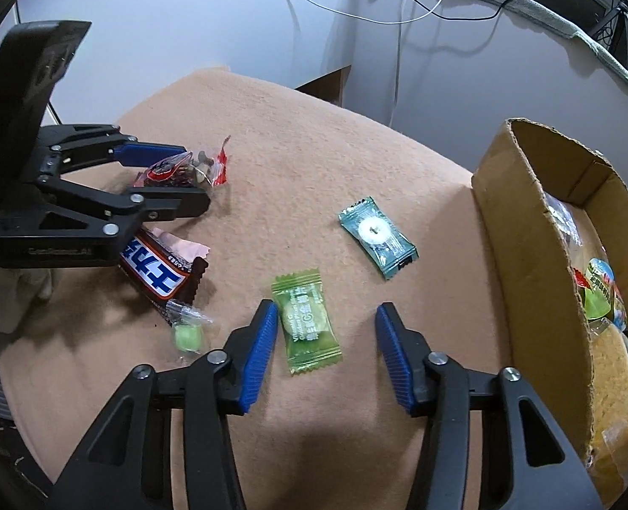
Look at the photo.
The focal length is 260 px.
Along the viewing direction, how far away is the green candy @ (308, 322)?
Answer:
4.7 in
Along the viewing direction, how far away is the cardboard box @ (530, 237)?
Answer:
3.6 in
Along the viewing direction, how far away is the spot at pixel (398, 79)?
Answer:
19.4 in
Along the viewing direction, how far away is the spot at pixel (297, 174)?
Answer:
6.6 in
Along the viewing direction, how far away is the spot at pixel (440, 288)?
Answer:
5.1 in
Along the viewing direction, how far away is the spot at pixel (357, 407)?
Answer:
4.1 in
